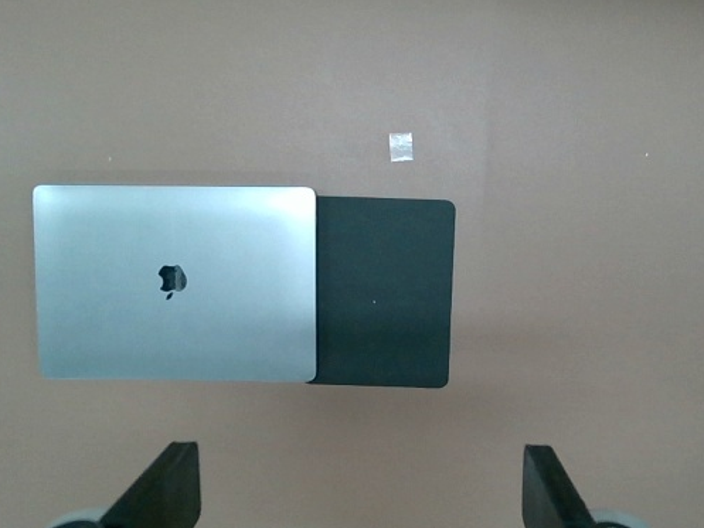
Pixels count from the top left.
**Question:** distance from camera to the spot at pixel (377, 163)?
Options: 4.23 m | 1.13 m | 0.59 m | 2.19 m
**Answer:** 0.59 m

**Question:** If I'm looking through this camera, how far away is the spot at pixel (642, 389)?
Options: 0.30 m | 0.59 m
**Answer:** 0.59 m

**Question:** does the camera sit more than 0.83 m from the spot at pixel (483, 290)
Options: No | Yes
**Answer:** No

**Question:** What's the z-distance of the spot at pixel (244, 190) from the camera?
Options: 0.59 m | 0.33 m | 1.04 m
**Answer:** 0.59 m

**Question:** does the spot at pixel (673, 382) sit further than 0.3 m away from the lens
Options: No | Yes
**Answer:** Yes

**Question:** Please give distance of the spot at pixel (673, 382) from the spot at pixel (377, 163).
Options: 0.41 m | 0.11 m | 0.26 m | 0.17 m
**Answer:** 0.41 m

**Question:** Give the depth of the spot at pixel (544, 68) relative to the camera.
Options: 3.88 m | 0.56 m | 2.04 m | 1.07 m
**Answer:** 0.56 m

